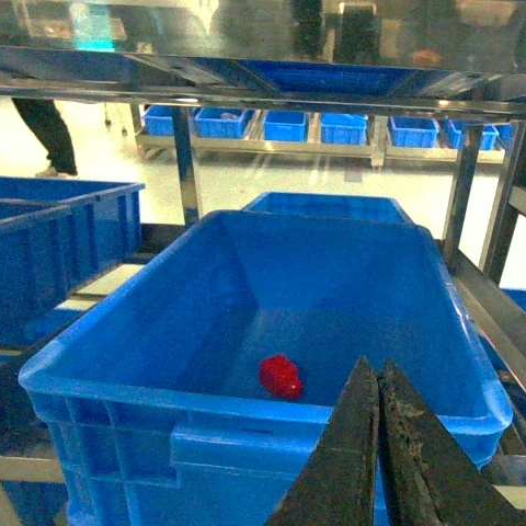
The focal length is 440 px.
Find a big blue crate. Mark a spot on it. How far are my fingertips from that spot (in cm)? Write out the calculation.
Where the fingertips would meet: at (369, 373), depth ≈ 10.1 cm
Big blue crate: at (170, 435), depth ≈ 27.2 cm
Ahead = object depth - fingertip depth = 27.2 - 10.1 = 17.1 cm
Right of the fingertips ≈ -10.7 cm
Down from the fingertips ≈ 7.7 cm
Total distance = √(ahead² + right² + down²) = √(17.1² + (-10.7)² + 7.7²) = 21.6 cm
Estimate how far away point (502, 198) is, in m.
1.010
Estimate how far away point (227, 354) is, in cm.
60.4
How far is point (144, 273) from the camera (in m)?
0.443
